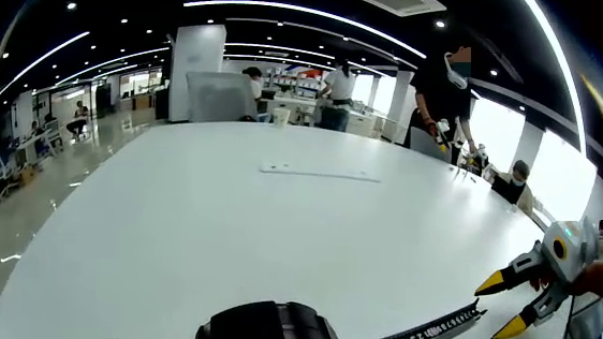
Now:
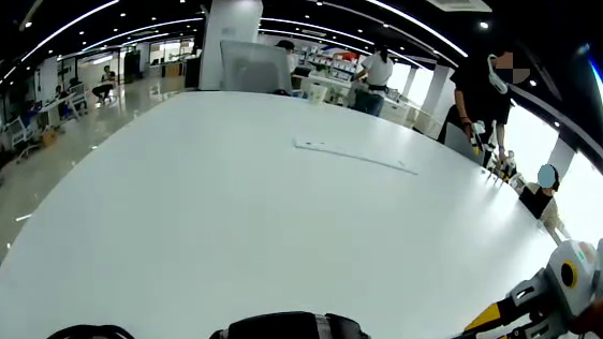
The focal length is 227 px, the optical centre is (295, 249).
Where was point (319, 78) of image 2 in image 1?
[284, 99]
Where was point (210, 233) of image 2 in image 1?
[191, 257]
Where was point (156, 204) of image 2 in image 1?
[140, 235]
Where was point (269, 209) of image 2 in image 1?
[243, 231]
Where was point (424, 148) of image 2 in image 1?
[389, 155]
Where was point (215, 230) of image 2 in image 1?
[195, 254]
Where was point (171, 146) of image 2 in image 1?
[148, 181]
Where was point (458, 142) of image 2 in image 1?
[423, 144]
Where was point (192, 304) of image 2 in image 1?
[181, 319]
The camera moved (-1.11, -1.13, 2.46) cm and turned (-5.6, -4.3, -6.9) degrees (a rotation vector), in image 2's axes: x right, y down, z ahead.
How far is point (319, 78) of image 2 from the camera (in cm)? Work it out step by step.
In image 1: (284, 99)
Lens distortion: too large to triangulate
Depth by eye ~ 225.7 cm
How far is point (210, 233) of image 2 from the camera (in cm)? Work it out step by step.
In image 1: (191, 257)
Lens distortion: too large to triangulate
Depth by eye ~ 22.6 cm
